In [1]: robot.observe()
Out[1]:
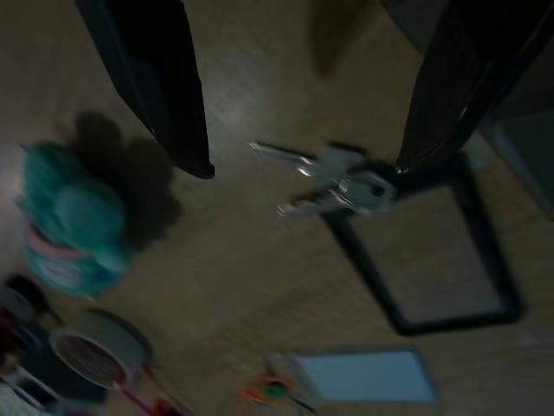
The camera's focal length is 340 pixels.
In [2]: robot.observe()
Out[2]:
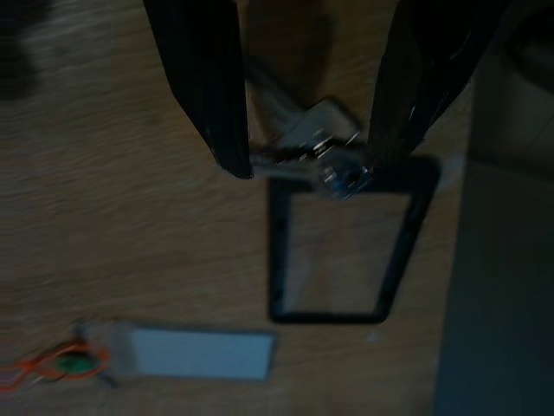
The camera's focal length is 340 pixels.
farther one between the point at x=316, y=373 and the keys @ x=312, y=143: point at x=316, y=373
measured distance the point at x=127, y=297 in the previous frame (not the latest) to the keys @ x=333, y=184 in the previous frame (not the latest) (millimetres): 203
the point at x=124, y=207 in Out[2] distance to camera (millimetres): 147
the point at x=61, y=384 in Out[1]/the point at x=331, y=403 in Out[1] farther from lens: point at x=61, y=384 in Out[1]
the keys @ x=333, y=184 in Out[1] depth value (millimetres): 168
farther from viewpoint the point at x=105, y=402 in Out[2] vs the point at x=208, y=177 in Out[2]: point at x=105, y=402 in Out[2]
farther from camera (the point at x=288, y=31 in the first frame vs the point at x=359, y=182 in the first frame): point at x=359, y=182 in the first frame
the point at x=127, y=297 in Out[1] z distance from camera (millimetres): 279
